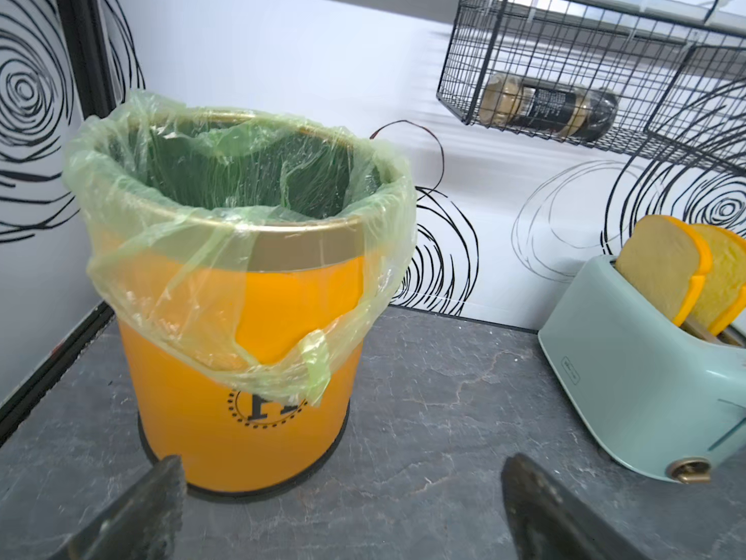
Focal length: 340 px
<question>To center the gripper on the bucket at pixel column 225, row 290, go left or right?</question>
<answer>Left.</answer>
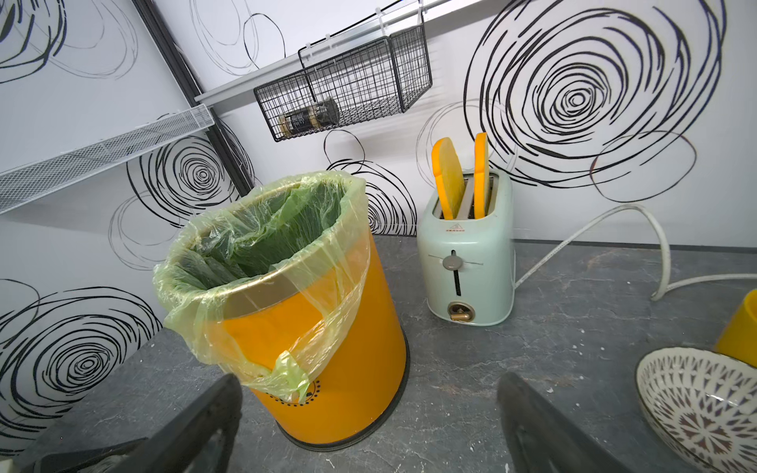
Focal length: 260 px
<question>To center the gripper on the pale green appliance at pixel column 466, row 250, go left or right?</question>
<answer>Right.</answer>
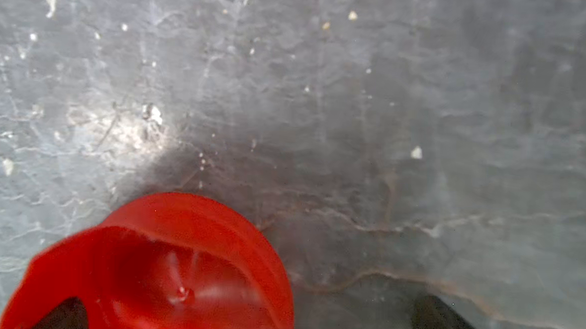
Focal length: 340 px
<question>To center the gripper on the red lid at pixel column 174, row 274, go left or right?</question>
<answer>Left.</answer>
